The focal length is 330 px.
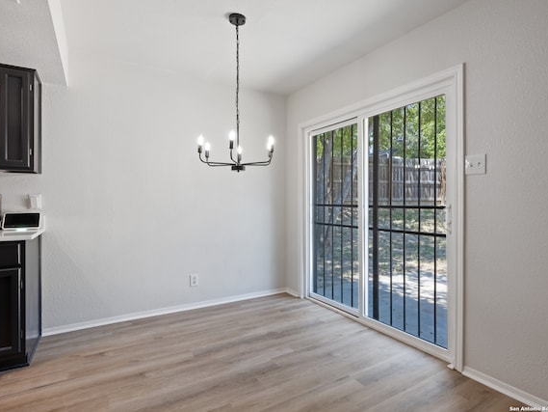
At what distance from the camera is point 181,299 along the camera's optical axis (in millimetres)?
3710

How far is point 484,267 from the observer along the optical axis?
85.8 inches

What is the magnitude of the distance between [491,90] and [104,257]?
3.61m

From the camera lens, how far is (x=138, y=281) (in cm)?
349

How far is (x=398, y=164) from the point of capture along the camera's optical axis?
289cm

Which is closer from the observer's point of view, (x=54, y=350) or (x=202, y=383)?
(x=202, y=383)

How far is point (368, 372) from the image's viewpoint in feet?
7.55

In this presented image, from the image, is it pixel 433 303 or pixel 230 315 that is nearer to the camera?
pixel 433 303

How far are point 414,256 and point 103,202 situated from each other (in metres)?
3.00

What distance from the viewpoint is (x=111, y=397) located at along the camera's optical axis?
6.86 ft

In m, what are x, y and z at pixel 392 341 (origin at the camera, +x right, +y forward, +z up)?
(1.03, 2.80, -1.17)

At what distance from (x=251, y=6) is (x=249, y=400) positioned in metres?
2.69

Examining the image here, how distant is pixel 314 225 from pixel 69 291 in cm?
268

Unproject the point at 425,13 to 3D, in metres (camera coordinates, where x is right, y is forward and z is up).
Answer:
(1.14, 2.43, 1.45)

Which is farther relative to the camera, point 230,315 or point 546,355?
point 230,315

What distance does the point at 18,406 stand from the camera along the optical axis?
200 cm

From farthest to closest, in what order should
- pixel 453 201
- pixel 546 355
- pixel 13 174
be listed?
pixel 13 174 → pixel 453 201 → pixel 546 355

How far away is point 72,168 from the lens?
3197 mm

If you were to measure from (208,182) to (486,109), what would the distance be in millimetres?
2794

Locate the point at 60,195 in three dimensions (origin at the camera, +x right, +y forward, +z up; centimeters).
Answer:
(-201, 315, 10)

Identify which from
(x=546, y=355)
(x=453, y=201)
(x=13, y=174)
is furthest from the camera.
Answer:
(x=13, y=174)

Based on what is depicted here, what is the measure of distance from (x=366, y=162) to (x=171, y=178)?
2.09 m

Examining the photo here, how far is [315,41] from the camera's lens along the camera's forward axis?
291 centimetres
